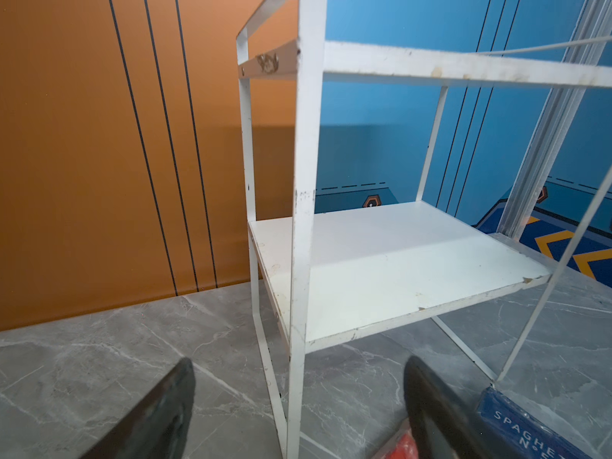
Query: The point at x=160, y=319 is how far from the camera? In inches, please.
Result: about 16.2 inches
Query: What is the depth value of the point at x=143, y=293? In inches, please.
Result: about 18.2 inches
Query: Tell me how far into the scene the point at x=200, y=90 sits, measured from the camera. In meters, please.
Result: about 0.363 meters
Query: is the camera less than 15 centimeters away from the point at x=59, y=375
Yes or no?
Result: no
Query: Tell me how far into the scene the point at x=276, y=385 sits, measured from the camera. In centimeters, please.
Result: about 32.9 centimeters
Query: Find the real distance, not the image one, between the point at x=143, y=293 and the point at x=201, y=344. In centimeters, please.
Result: about 17.4 centimeters
